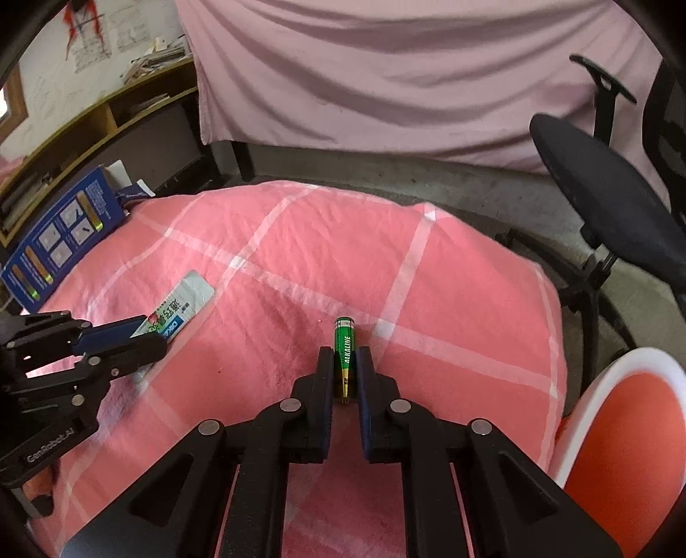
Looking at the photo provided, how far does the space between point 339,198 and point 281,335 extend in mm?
119

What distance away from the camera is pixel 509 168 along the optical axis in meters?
0.638

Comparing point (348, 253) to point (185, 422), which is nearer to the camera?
point (185, 422)

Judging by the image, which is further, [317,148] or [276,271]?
[317,148]

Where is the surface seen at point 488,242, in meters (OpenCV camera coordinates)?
(0.102, -0.030, 0.160)

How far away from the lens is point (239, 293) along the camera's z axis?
5.92 inches

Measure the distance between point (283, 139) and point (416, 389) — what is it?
987mm

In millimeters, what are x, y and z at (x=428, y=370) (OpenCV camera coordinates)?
(41, 39, 113)

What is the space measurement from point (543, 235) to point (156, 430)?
1136 mm

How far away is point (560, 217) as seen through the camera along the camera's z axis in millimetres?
689

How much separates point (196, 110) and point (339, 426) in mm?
1468

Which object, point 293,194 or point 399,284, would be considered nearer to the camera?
point 399,284

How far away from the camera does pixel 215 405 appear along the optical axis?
106 millimetres

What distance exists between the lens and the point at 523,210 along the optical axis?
765 mm

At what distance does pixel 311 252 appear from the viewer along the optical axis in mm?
163

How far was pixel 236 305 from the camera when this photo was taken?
0.145m

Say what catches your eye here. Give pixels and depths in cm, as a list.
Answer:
- green alkaline battery [345,345]: 11.8 cm

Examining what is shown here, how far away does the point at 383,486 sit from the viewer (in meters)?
0.079
